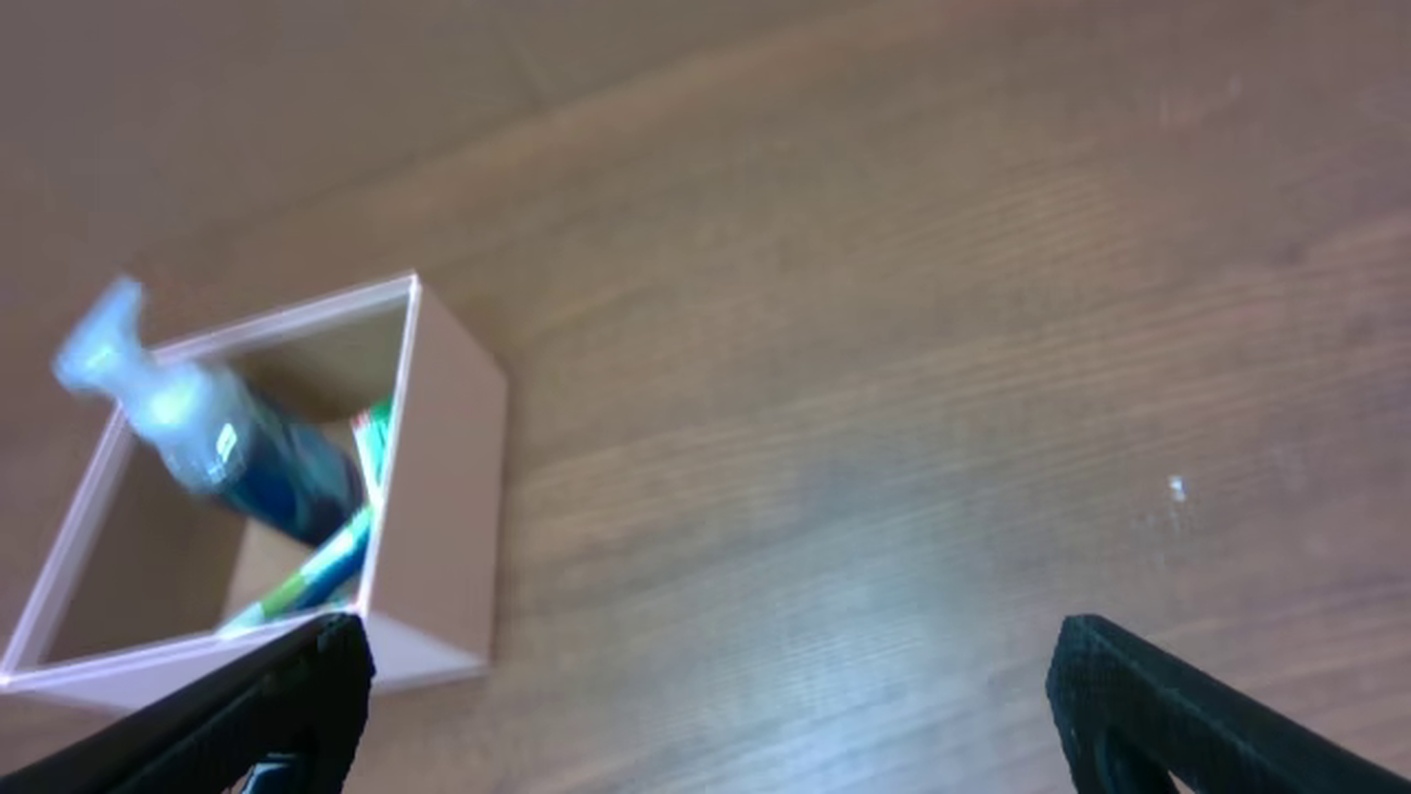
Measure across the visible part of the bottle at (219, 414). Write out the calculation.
Actual size ≈ 5.6 cm
Edge pixels: (173, 472), (245, 383)
Size in the image = √((245 - 173)² + (472 - 383)²) = 114 px
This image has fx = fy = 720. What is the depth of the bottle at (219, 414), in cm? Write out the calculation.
Distance = focal length × actual size / size in the image = 720 × 5.6 / 114 = 35.4 cm
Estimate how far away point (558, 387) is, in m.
0.46
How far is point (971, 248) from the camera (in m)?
0.43
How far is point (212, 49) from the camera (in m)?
0.55
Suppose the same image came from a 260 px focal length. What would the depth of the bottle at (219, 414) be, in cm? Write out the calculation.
Distance = focal length × actual size / size in the image = 260 × 5.6 / 114 = 12.8 cm
